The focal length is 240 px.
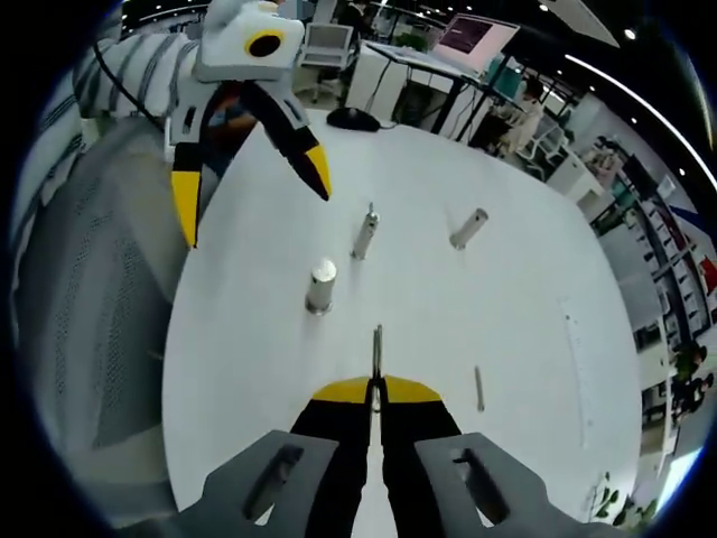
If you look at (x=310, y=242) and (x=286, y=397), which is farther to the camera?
(x=310, y=242)

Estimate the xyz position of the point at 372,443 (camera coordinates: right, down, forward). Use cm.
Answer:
(0.2, 15.0, 17.0)

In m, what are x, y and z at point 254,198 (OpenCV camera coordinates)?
(-0.148, -0.095, 0.268)

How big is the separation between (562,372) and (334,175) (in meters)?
0.48

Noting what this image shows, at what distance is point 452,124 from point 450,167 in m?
1.68

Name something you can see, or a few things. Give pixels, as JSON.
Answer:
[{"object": "cotter pin", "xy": [379, 350]}]

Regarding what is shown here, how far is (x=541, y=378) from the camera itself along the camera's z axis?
0.25 metres

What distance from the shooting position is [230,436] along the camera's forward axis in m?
0.14

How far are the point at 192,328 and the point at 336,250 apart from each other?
177 millimetres

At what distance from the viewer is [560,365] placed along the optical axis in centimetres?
26.7

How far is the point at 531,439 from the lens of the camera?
0.646 ft

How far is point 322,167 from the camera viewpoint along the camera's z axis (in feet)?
0.62

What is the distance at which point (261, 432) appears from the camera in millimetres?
152

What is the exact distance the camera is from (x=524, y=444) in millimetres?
193

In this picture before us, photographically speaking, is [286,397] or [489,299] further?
[489,299]

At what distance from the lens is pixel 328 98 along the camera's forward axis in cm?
223.1

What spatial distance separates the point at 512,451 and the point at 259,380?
0.29m

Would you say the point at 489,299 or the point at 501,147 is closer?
the point at 489,299
